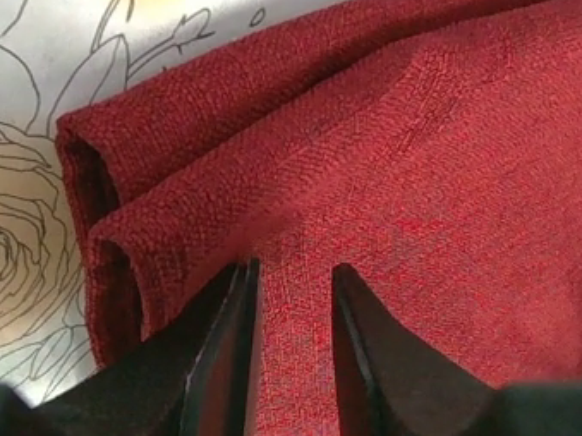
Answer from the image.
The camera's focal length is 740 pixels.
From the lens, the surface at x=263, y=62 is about 5 inches away.
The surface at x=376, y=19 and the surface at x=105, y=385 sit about 3 inches from each other.
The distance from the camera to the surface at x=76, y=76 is 4 inches.
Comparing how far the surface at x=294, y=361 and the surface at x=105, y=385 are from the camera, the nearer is the surface at x=105, y=385.
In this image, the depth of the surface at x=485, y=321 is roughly 9 inches.
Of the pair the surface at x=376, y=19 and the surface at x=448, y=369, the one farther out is the surface at x=376, y=19.
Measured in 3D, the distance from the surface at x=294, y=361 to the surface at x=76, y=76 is 4 inches.
